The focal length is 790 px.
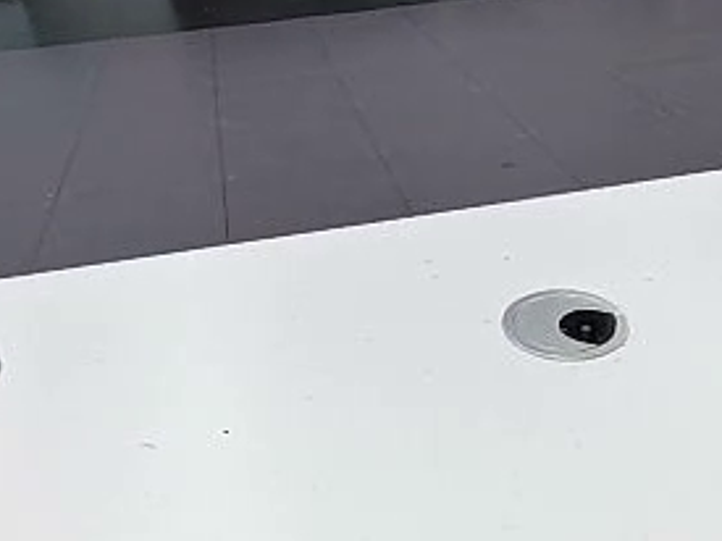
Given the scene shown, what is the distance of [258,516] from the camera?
1.021ft

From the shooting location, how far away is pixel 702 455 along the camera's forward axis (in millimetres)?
310

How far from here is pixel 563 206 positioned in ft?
1.768

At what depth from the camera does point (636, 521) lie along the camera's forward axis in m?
0.282

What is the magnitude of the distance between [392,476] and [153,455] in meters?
0.108

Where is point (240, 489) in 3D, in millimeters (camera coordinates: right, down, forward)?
(-49, 90, 325)

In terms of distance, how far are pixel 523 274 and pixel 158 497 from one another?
0.237 m

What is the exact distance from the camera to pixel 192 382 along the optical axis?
0.397m

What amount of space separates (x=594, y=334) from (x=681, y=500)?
4.74 inches

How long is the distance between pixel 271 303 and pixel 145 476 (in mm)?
140

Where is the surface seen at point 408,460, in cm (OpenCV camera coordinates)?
(2.0, 8.0, 32.9)

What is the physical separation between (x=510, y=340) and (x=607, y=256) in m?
0.107

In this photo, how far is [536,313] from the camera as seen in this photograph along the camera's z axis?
1.375ft

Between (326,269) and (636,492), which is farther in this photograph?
(326,269)

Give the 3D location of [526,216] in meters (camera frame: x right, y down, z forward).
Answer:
(0.111, -0.036, 0.526)

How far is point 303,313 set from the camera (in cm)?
44.4

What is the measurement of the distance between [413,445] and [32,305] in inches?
10.30

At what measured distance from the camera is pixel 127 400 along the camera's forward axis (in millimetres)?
390

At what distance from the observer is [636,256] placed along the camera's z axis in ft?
1.517
